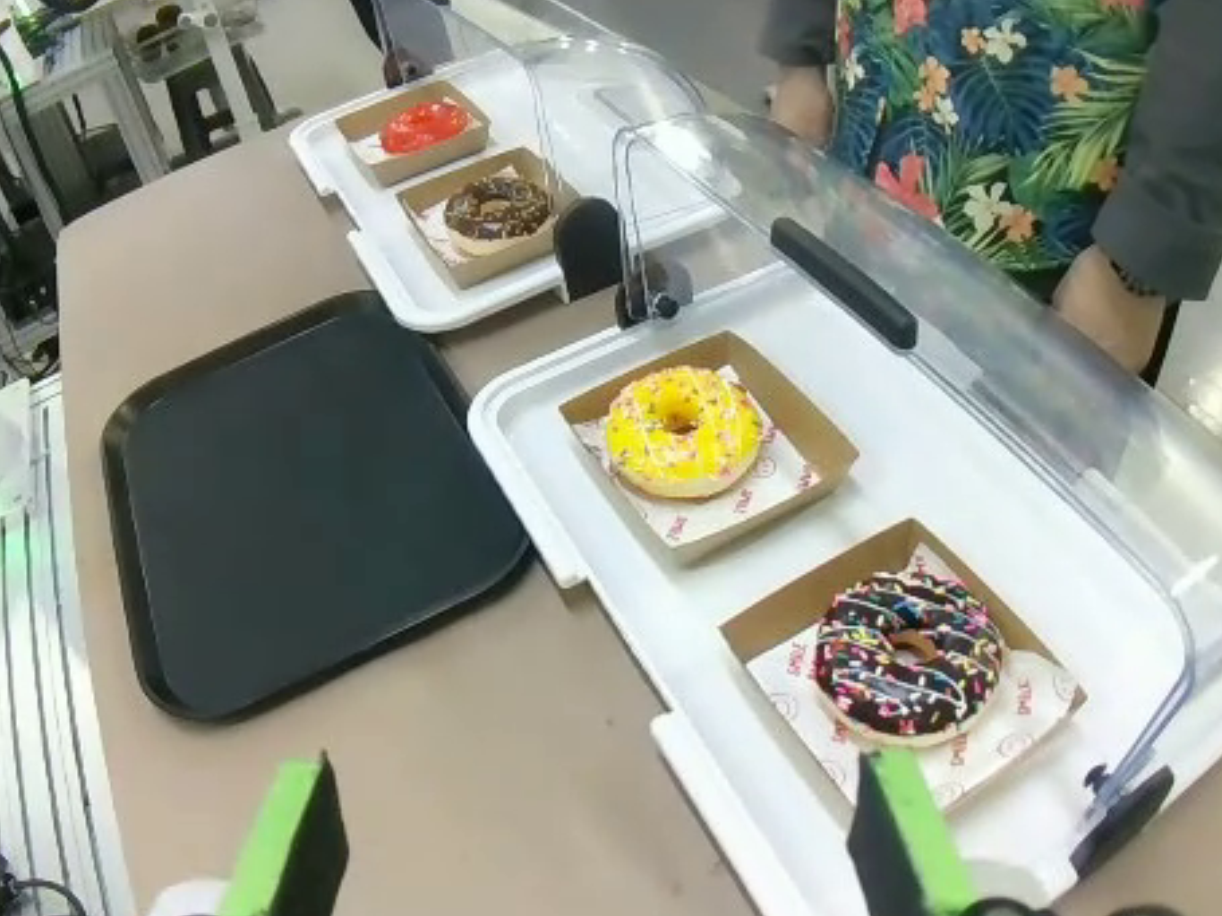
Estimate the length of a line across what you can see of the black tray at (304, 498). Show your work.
Physical span ~ 25.9 cm
Opposite edges: (121, 587), (462, 423)
Span in the image = sqrt((462 - 121)**2 + (587 - 423)**2) = 378 px
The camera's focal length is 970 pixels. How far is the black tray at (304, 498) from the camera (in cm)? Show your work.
Distance from the camera = focal length * physical span / span in the image = 970 * 25.9 / 378 = 66.5 cm
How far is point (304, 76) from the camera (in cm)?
284.8
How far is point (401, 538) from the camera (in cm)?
59.5
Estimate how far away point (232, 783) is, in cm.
49.4
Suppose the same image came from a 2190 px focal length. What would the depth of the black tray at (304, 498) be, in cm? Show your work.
Distance from the camera = focal length * physical span / span in the image = 2190 * 25.9 / 378 = 150.1 cm
